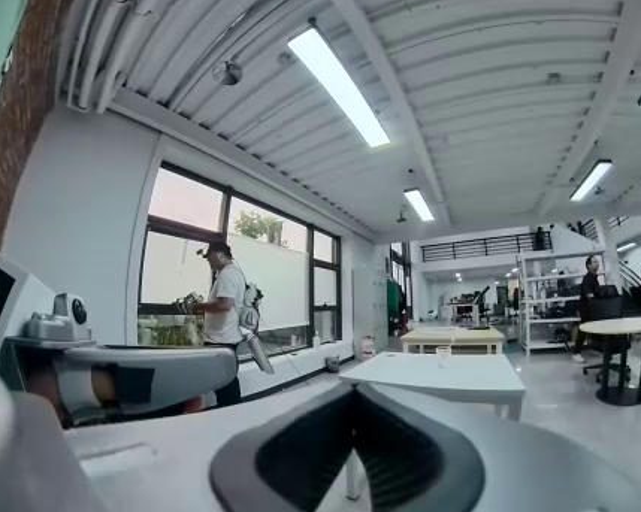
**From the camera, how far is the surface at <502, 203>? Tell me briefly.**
11.0 feet, roughly.

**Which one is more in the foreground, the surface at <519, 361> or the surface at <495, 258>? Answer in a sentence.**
The surface at <519, 361> is nearer the lens.

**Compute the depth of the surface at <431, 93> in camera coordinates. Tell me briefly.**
Estimated at 5.2 feet.

